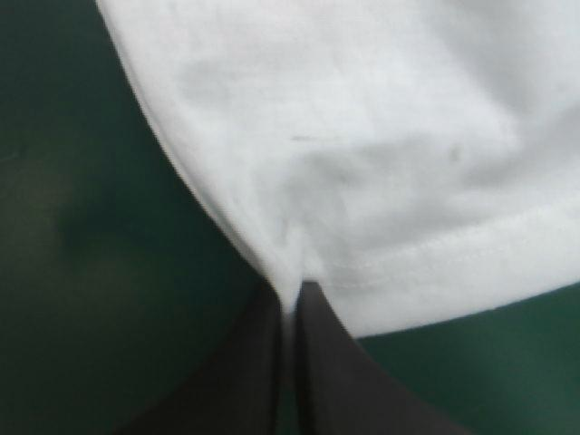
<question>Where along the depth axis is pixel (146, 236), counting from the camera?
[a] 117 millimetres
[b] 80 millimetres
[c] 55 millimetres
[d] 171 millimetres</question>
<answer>a</answer>
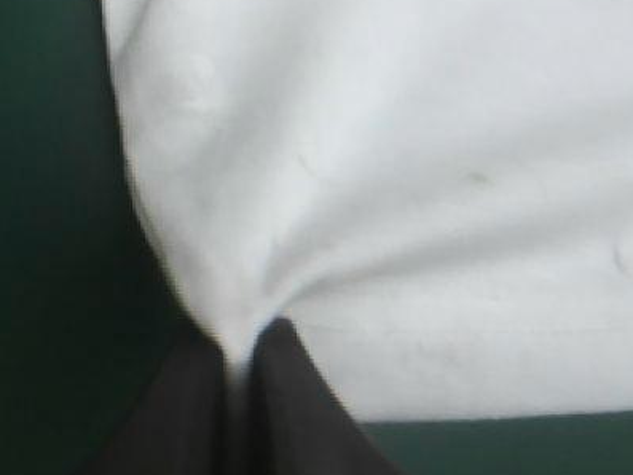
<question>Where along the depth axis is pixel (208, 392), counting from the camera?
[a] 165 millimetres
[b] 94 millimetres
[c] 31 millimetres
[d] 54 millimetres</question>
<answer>b</answer>
